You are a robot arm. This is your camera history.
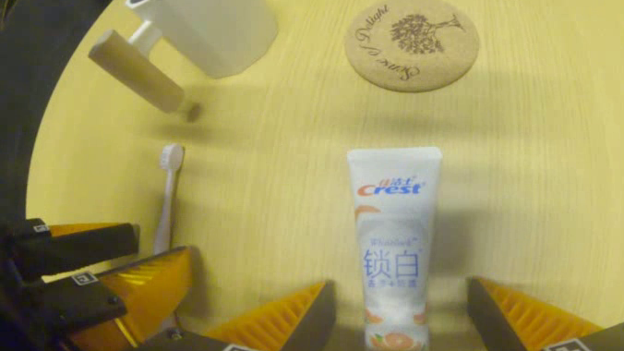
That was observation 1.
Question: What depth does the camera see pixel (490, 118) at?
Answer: Pixel (490, 118) lies at roughly 14.0cm from the camera.

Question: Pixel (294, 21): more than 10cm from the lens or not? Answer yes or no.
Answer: Yes

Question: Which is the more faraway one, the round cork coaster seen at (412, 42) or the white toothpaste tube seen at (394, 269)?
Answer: Of the round cork coaster seen at (412, 42) and the white toothpaste tube seen at (394, 269), the one farther from the camera is the round cork coaster.

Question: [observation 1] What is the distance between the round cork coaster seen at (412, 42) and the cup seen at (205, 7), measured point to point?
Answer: Between the round cork coaster seen at (412, 42) and the cup seen at (205, 7), the distance is 13.1cm.

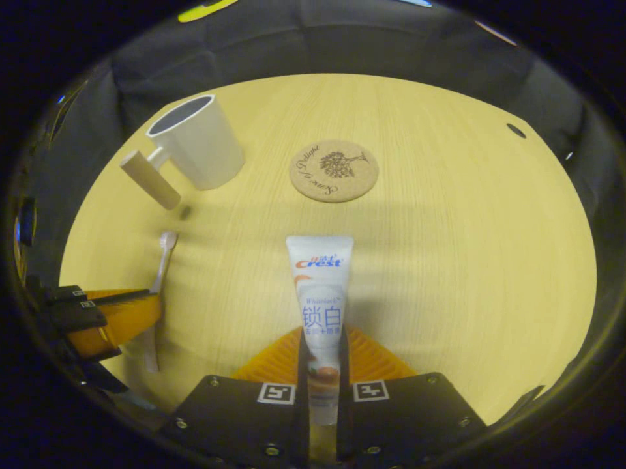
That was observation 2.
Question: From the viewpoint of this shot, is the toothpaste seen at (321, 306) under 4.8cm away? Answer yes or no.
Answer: No

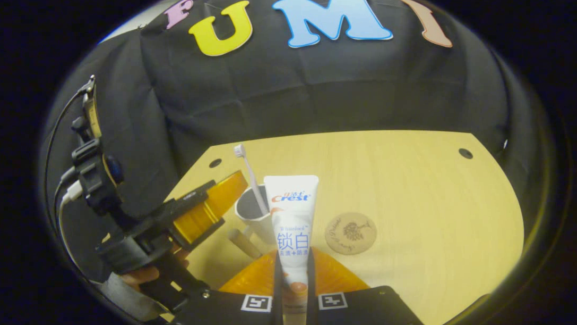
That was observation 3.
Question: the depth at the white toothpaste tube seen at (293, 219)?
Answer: Seen from the camera, the white toothpaste tube seen at (293, 219) lies at a depth of 11.7cm.

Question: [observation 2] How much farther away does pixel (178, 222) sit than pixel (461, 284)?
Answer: Compared with pixel (461, 284), pixel (178, 222) is farther from the lens by 5.7cm.

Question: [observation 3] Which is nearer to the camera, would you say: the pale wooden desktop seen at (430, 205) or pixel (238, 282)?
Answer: Looking at the pale wooden desktop seen at (430, 205) and pixel (238, 282), what sits nearer the lens is pixel (238, 282).

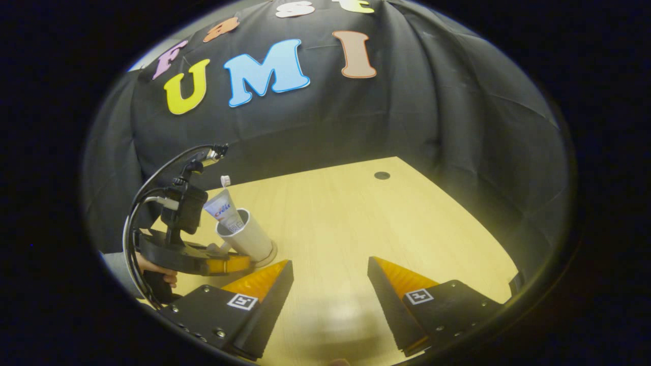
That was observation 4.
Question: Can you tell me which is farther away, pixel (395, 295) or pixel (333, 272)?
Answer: Ranking pixel (395, 295) and pixel (333, 272) by depth, the farther comes out as pixel (333, 272).

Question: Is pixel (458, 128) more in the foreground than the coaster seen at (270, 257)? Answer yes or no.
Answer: No

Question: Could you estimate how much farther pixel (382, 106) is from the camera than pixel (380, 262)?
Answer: How much farther pixel (382, 106) is than pixel (380, 262) from the camera: 39.9cm.

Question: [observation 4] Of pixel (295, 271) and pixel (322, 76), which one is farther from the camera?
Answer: Of pixel (322, 76) and pixel (295, 271), the camera is farther from pixel (322, 76).

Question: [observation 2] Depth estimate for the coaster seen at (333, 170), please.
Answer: From where the picture was taken, the coaster seen at (333, 170) is about 19.7cm away.

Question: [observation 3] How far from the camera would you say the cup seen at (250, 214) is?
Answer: Measured from the camera, the cup seen at (250, 214) is 25.6cm away.

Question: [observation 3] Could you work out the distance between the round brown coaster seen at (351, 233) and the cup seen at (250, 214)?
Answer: A straight line from the round brown coaster seen at (351, 233) to the cup seen at (250, 214) would be 17.1cm long.

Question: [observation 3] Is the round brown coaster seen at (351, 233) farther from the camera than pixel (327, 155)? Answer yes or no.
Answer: No

